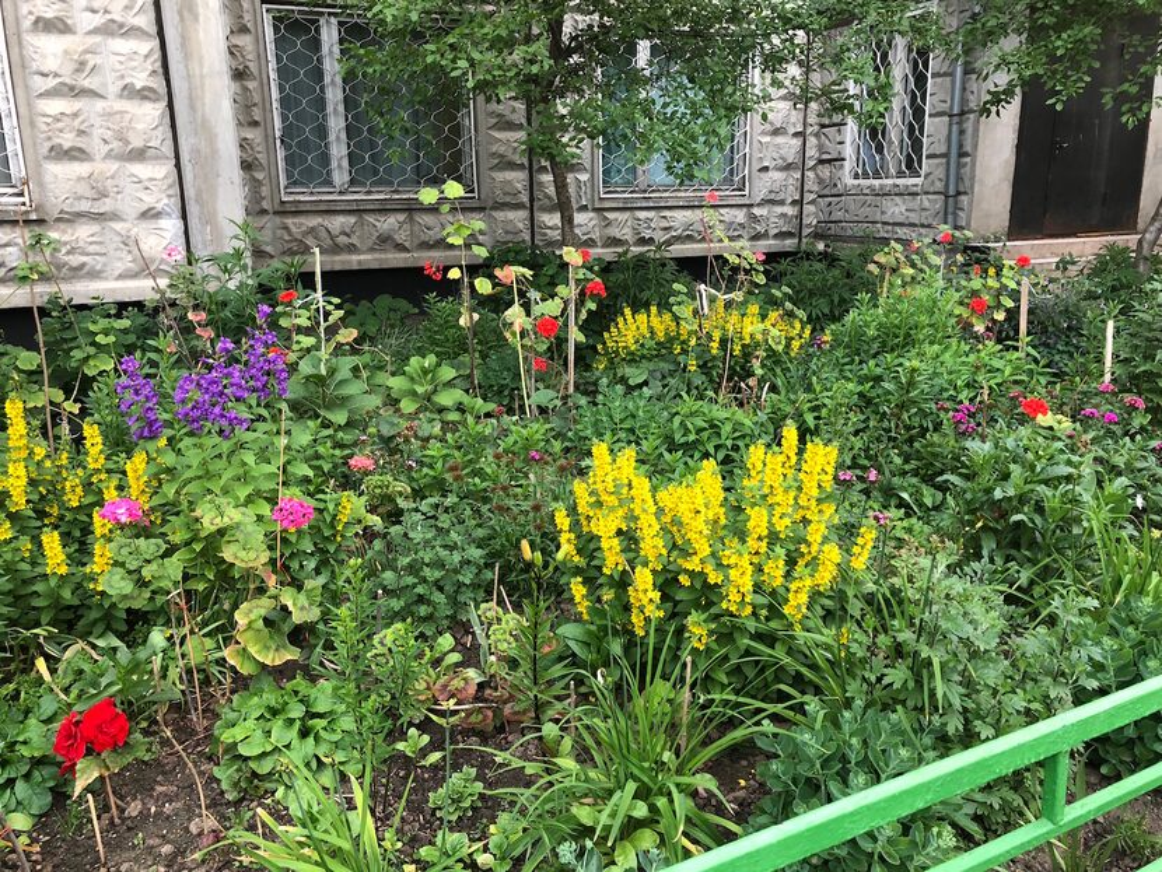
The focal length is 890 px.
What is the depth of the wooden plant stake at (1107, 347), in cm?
411.7
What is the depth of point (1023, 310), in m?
4.668
